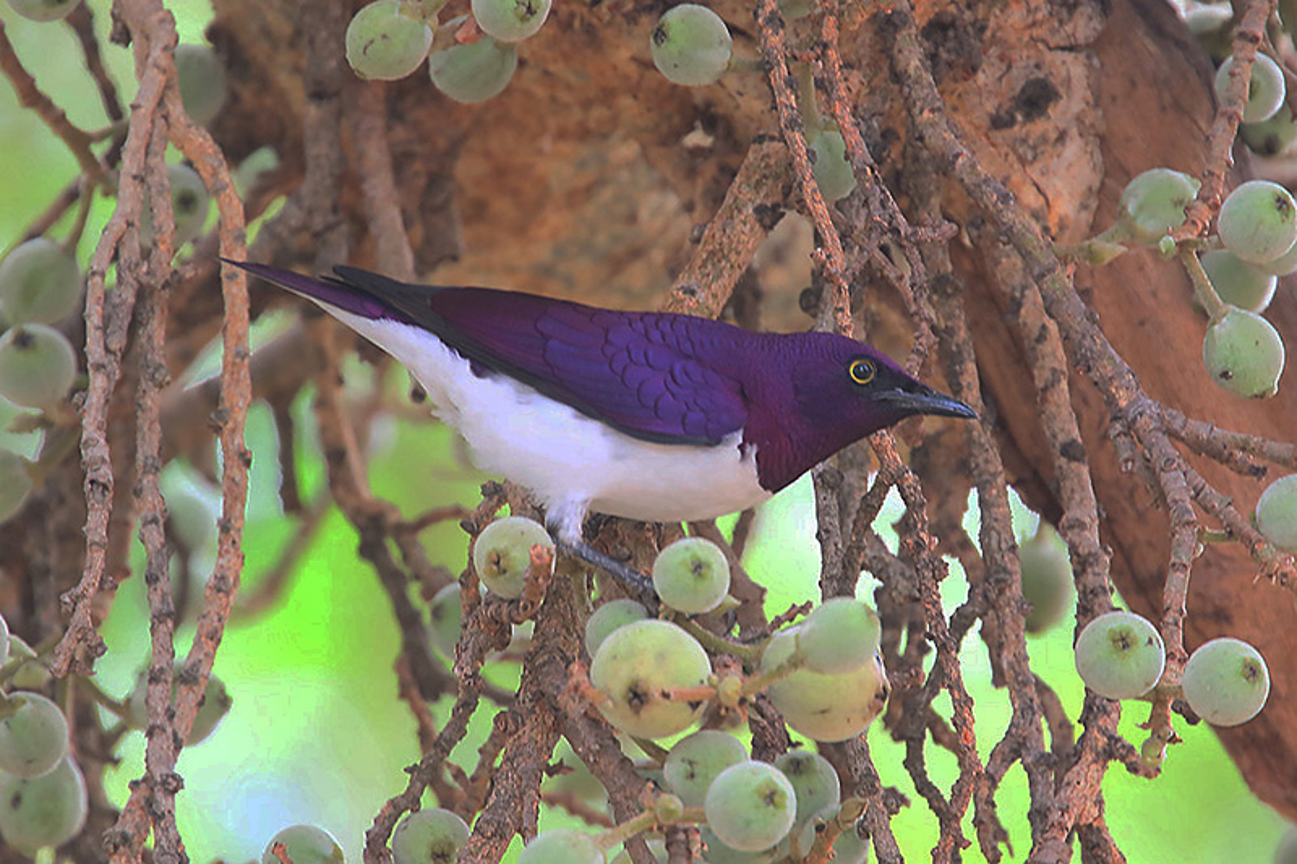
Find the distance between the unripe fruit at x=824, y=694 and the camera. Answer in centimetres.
46.3 centimetres
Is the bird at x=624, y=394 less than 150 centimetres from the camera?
yes
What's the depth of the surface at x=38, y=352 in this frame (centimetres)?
60.3 centimetres
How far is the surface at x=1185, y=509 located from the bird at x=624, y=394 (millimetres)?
150 millimetres
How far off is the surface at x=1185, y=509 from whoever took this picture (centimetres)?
52.3 centimetres
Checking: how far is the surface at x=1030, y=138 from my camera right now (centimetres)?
64.8 centimetres
